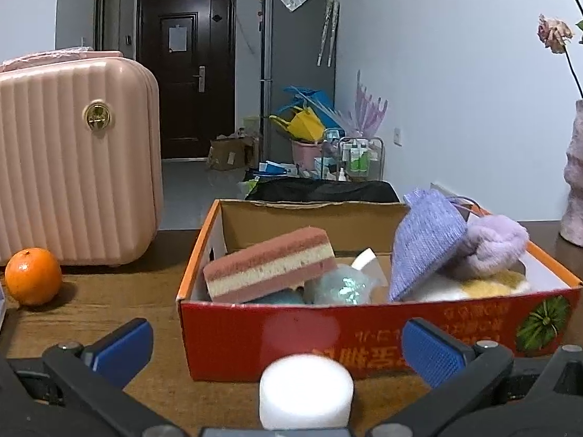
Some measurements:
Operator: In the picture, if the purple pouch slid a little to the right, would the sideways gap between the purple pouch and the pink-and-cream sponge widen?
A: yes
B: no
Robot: A
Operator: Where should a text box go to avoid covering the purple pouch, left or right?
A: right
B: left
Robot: B
